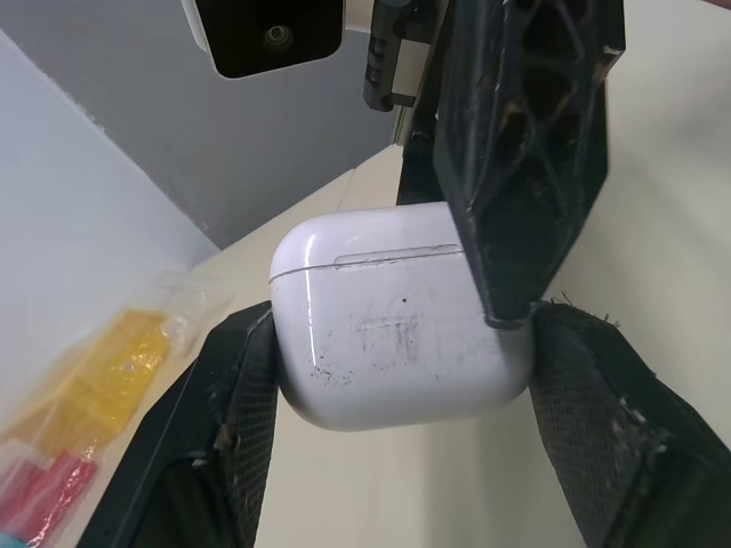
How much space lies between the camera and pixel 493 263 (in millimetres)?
69

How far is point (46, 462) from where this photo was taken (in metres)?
0.431

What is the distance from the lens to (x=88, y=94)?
2.543 ft

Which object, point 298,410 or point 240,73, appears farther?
point 240,73

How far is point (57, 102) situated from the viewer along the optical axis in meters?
0.763

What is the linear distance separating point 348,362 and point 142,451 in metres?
0.035

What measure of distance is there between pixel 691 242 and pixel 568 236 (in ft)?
0.609

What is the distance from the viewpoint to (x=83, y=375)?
476 mm

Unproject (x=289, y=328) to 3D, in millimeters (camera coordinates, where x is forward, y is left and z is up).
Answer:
(84, 15, -10)

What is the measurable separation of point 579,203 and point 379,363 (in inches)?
1.67

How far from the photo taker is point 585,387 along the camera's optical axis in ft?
0.226

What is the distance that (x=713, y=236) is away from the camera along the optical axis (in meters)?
0.202

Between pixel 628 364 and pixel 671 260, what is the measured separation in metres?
0.174

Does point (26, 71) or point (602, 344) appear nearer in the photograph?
point (602, 344)

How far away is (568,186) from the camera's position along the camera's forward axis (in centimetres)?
6.4

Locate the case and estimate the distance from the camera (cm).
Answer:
(400,321), 8.3 cm

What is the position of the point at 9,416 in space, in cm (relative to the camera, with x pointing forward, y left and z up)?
(51.5, 41.7, -16.5)

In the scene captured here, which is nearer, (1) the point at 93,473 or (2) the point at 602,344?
(2) the point at 602,344
